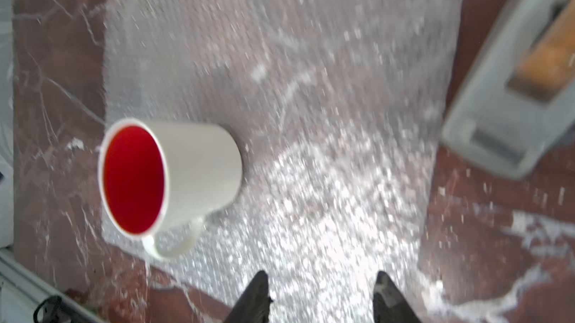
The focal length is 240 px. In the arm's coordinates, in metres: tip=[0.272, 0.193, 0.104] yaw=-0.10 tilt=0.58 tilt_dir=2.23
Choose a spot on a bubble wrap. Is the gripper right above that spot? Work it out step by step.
Bubble wrap: pixel (306, 60)
Spot straight below the gripper: (374, 204)
Error right in the picture ≈ -0.064 m
Error up in the picture ≈ 0.113 m
Picture right, in the arm's axes = (cos(yaw), sin(yaw)) = (cos(-0.10), sin(-0.10)) = (0.995, -0.100)
Picture up, in the arm's axes = (-sin(yaw), cos(yaw)) = (0.100, 0.995)
Move = error right × picture right + error up × picture up = -0.064 × (0.995, -0.100) + 0.113 × (0.100, 0.995) = (-0.052, 0.119) m
Goal = tip + move = (0.272, 0.193) + (-0.052, 0.119) = (0.220, 0.312) m
Length of the move = √((-0.052)² + 0.119²) = 0.130 m
Lined up (within 0.02 m)? 0.130 ≥ 0.02, so no
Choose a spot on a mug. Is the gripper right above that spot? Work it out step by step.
Mug: pixel (168, 171)
Spot straight below the gripper: (374, 204)
Error right in the picture ≈ -0.123 m
Error up in the picture ≈ 0.028 m
Picture right, in the arm's axes = (cos(yaw), sin(yaw)) = (cos(-0.10), sin(-0.10)) = (0.995, -0.100)
Picture up, in the arm's axes = (-sin(yaw), cos(yaw)) = (0.100, 0.995)
Move = error right × picture right + error up × picture up = -0.123 × (0.995, -0.100) + 0.028 × (0.100, 0.995) = (-0.120, 0.040) m
Goal = tip + move = (0.272, 0.193) + (-0.120, 0.040) = (0.152, 0.233) m
Length of the move = √((-0.120)² + 0.040²) = 0.126 m
Lined up (within 0.02 m)? 0.126 ≥ 0.02, so no
